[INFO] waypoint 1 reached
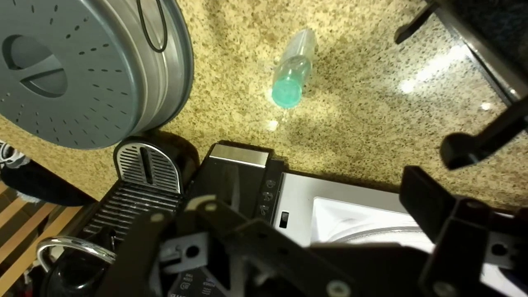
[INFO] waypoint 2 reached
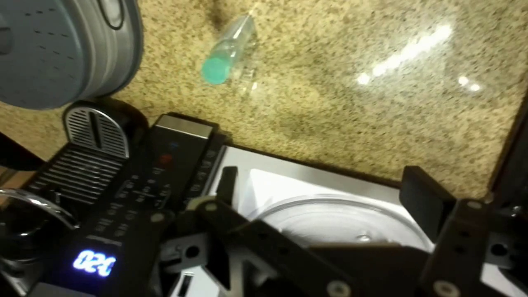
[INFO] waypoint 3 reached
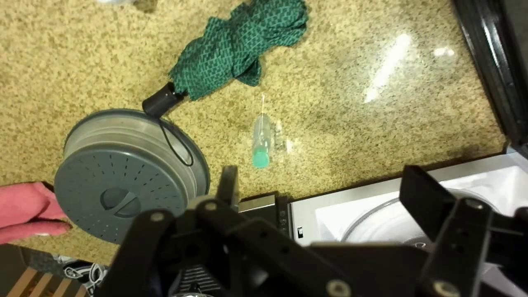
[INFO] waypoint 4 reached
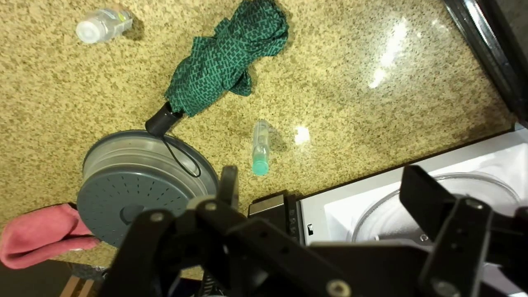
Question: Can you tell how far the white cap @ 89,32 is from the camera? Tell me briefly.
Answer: Somewhere near 34.5cm.

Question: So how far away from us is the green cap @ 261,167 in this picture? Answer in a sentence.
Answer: Its depth is about 42.8cm.

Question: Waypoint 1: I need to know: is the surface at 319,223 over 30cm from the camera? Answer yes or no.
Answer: Yes

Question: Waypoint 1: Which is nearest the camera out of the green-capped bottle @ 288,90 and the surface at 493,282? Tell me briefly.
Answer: Going with the green-capped bottle @ 288,90.

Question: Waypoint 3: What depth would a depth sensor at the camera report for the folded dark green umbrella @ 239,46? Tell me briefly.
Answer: About 38.6cm from the camera.

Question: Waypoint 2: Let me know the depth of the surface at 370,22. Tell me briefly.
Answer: Looks like 32.3cm.

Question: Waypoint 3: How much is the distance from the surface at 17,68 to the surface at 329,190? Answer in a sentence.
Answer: It comes to 55.9cm.

